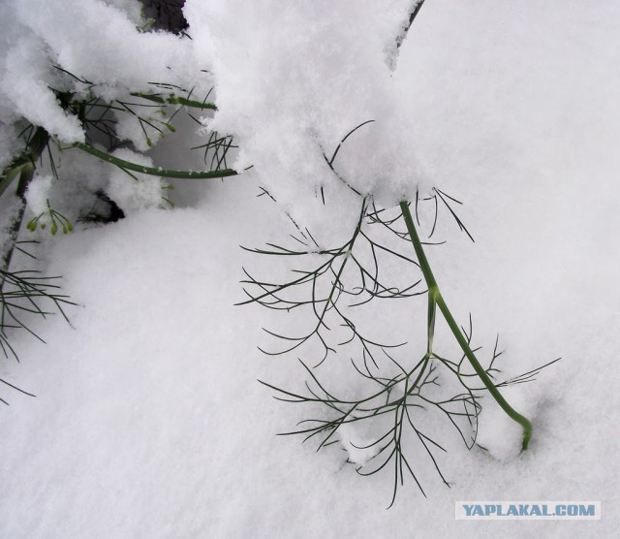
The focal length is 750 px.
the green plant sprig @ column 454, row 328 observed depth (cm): 38.3
